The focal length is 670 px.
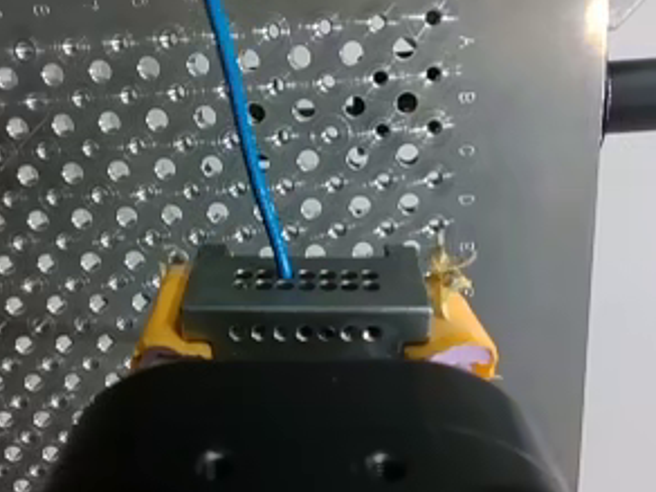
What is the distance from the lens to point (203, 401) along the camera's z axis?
0.080 m

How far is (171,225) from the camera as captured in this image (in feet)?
0.946

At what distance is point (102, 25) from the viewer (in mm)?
263

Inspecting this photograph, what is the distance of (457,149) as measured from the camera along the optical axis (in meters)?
0.269

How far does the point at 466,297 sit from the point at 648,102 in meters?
0.109

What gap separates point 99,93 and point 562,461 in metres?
0.260

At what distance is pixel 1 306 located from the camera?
0.307 metres

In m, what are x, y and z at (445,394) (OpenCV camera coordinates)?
(0.014, 0.018, 0.082)

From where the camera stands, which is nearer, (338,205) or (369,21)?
(369,21)

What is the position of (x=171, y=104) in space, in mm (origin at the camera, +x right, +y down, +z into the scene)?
(-63, -57, 271)

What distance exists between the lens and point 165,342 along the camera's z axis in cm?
11.5

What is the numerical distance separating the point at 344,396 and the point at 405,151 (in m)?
0.200

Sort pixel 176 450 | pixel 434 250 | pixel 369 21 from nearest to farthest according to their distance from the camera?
pixel 176 450 < pixel 369 21 < pixel 434 250

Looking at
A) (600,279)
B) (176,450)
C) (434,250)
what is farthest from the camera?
(600,279)

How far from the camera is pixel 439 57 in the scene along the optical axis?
0.846ft

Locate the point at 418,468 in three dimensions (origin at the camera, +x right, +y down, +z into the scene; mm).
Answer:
(10, 23, 71)

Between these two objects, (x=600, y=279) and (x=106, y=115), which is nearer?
(x=106, y=115)

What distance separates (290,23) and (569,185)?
0.413 ft

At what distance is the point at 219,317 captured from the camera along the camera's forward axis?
0.377ft

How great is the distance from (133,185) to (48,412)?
12.7 centimetres

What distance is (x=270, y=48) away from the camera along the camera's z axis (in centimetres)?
26.1

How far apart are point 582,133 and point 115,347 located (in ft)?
0.727

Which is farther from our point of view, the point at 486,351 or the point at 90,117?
the point at 90,117
